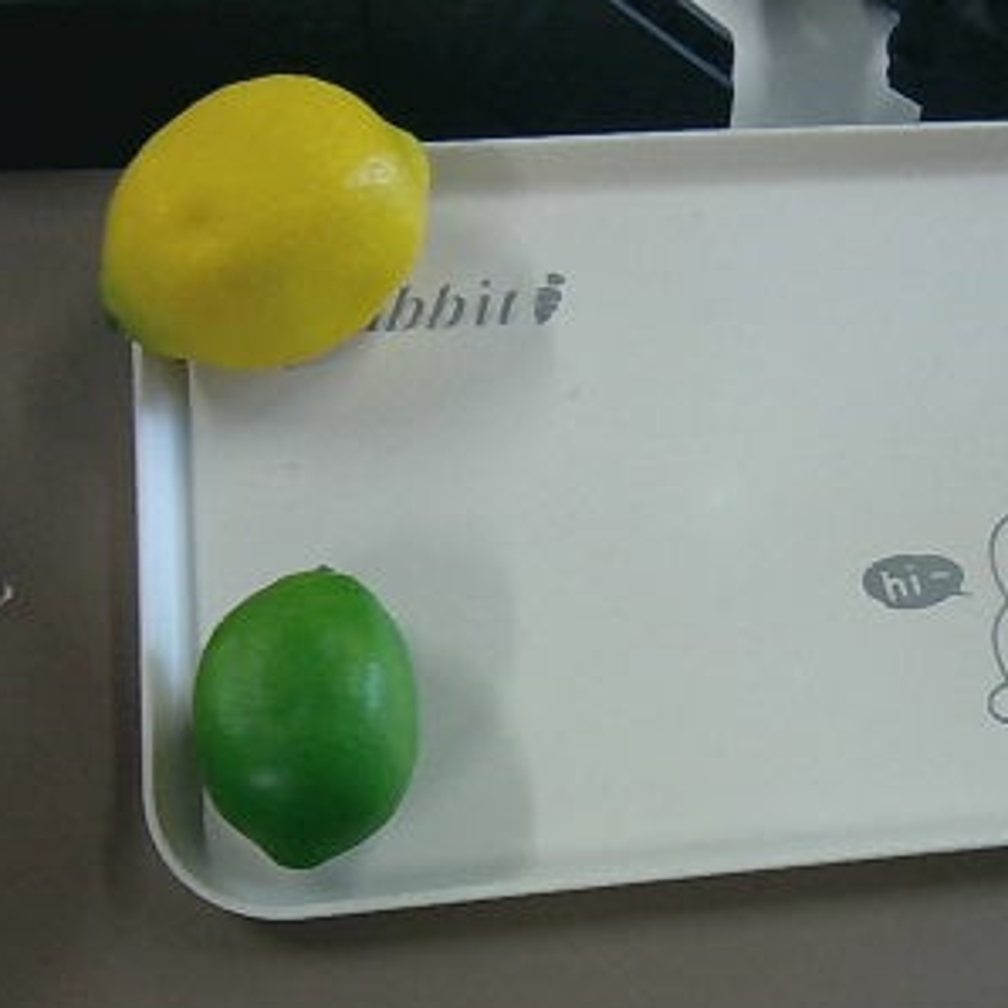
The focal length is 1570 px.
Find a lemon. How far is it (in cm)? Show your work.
Location: (268, 221)
Edges: (110, 206), (419, 236)
Span in the image = √((419 − 110)² + (236 − 206)²) = 310 px
Actual span ≈ 7.6 cm
Distance from the camera = focal length × actual span ÷ span in the image = 1570 × 7.6 ÷ 310 = 38.5 cm
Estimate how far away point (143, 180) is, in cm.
39.0
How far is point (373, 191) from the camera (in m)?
0.40
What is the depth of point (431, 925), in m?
0.39
